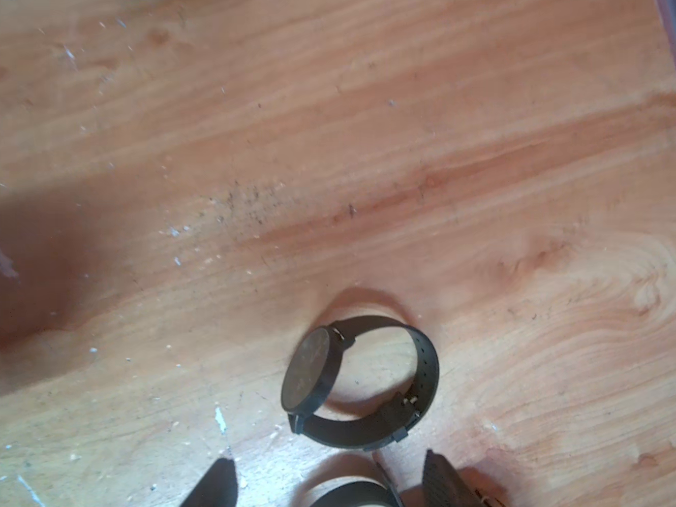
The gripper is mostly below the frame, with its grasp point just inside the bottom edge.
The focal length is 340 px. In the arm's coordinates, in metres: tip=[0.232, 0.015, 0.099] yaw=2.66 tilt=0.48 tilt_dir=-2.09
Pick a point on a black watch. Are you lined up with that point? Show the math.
Black watch: pixel (367, 433)
Going straight down, the gripper lands at: (330, 384)
Error right in the image ≈ 0.019 m
Error up in the image ≈ -0.018 m
Image right, in the arm's axes = (cos(yaw), sin(yaw)) = (cos(2.66), sin(2.66)) = (-0.886, 0.463)
Image up, in the arm's axes = (-sin(yaw), cos(yaw)) = (-0.463, -0.886)
Move = error right × image right + error up × image up = 0.019 × (-0.886, 0.463) + (-0.018) × (-0.463, -0.886) = (-0.008, 0.025) m
Target = tip + move = (0.232, 0.015) + (-0.008, 0.025) = (0.224, 0.040) m
Length of the move = √((-0.008)² + 0.025²) = 0.026 m
Lined up (within 0.02 m)? 0.026 ≥ 0.02, so no
